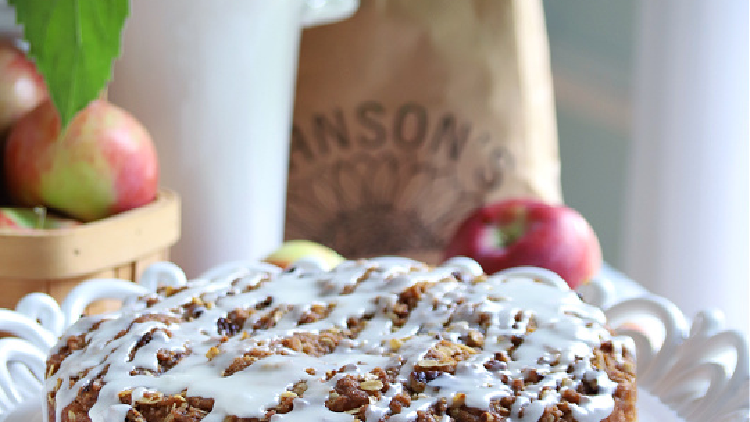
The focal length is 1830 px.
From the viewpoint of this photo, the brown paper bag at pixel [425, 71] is 112.2 cm away.
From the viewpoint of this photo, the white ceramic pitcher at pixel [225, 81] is 94.1 cm away.
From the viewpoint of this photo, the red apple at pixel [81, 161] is 86.9 cm away.
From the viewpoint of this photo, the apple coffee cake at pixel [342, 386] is 68.7 cm away.
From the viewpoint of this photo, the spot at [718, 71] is 141.9 cm away.
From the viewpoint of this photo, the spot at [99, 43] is 82.8 cm away.
